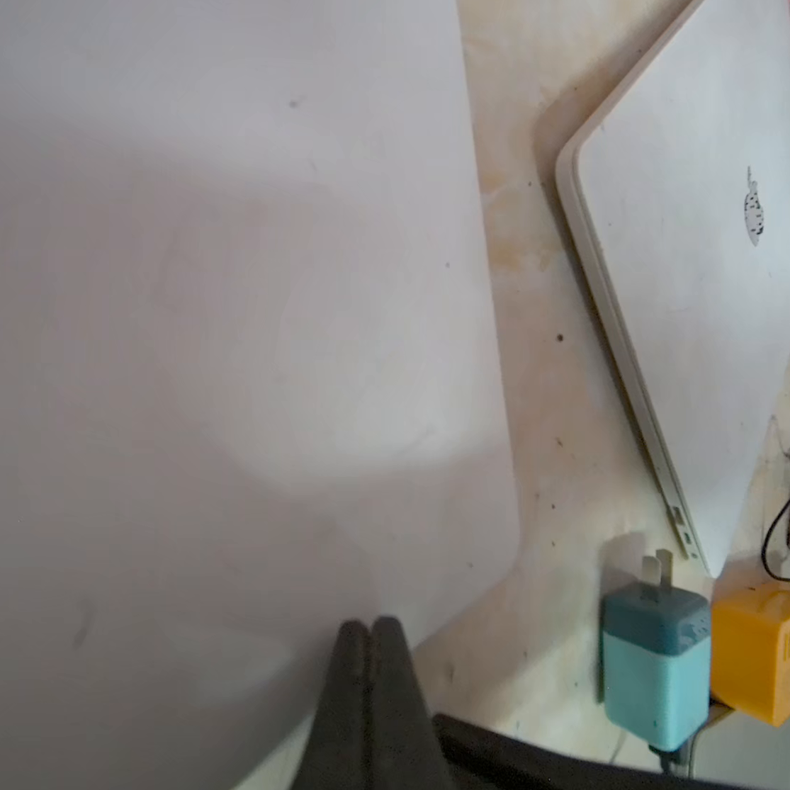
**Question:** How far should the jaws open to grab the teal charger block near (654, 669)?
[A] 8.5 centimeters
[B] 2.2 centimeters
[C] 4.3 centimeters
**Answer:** C

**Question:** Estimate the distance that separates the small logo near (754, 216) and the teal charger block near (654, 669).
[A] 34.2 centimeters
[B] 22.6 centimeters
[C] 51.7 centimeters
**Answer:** B

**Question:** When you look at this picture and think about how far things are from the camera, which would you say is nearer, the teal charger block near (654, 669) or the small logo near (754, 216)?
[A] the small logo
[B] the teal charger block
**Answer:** B

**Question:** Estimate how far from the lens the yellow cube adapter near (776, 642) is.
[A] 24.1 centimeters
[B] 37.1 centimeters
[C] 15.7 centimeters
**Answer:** A

